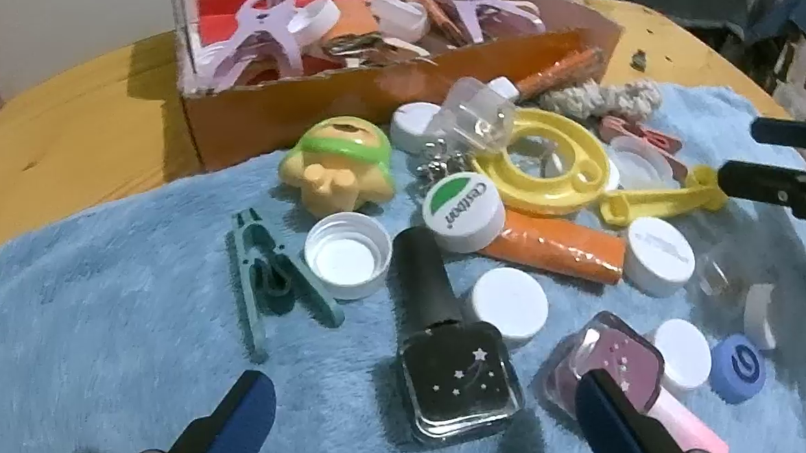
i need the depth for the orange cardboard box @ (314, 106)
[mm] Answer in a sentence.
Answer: From the viewpoint of this photo, the orange cardboard box @ (314, 106) is 175 millimeters away.
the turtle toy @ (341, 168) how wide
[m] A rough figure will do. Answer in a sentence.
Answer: Width-wise, the turtle toy @ (341, 168) comes in at 0.04 meters.
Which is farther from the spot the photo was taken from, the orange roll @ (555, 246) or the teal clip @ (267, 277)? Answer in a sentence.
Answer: Between the orange roll @ (555, 246) and the teal clip @ (267, 277), the one lying at greater depth is the orange roll.
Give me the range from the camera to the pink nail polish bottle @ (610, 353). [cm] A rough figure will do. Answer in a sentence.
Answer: Looking through the camera, the pink nail polish bottle @ (610, 353) is about 13 centimeters away.
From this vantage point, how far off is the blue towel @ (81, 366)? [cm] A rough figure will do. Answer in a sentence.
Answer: Relative to the camera, the blue towel @ (81, 366) sits at a depth of 12 centimeters.
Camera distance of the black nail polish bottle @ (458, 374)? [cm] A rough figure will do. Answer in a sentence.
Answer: The distance from the camera to the black nail polish bottle @ (458, 374) is 12 centimeters.
